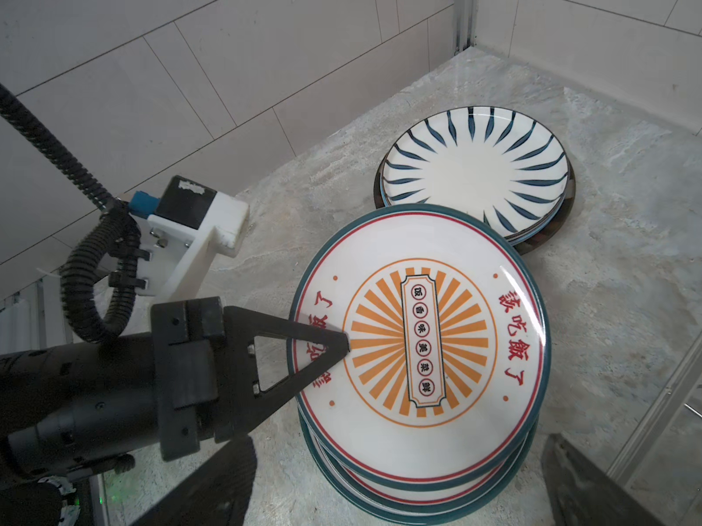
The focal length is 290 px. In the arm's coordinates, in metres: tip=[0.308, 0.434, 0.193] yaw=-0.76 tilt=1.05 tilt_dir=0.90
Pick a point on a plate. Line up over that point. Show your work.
Plate: pixel (421, 411)
Going straight down, the gripper lands at: (415, 472)
Offset right in the image ≈ 0.007 m
Offset up in the image ≈ 0.033 m
Image right, in the arm's axes = (cos(yaw), sin(yaw)) = (cos(-0.76), sin(-0.76)) = (0.725, -0.689)
Image up, in the arm's axes = (-sin(yaw), cos(yaw)) = (0.689, 0.725)
Move = offset right × image right + offset up × image up = 0.007 × (0.725, -0.689) + 0.033 × (0.689, 0.725) = (0.028, 0.019) m
Goal = tip + move = (0.308, 0.434) + (0.028, 0.019) = (0.336, 0.453) m
Distance to move = √(0.028² + 0.019²) = 0.034 m
Lined up before the move (within 0.02 m)? 0.034 ≥ 0.02, so no
